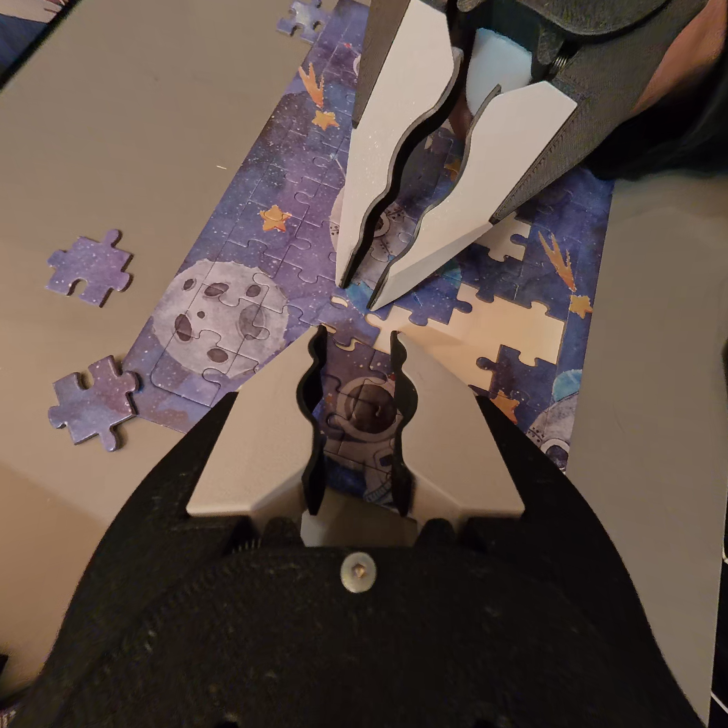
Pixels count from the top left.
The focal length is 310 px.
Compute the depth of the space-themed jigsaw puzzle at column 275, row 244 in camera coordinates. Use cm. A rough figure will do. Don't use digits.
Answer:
Sixteen centimetres
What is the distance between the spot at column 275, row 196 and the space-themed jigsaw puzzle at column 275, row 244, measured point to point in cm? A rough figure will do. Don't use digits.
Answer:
Three centimetres
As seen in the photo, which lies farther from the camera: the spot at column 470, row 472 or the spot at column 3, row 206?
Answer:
The spot at column 3, row 206
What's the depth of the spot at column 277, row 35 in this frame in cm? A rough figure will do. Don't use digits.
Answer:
Twenty centimetres
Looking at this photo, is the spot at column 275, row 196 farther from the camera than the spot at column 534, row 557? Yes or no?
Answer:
Yes
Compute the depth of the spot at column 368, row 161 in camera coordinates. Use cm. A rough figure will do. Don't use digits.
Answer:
Twelve centimetres
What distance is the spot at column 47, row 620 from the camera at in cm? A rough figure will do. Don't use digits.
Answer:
Twelve centimetres
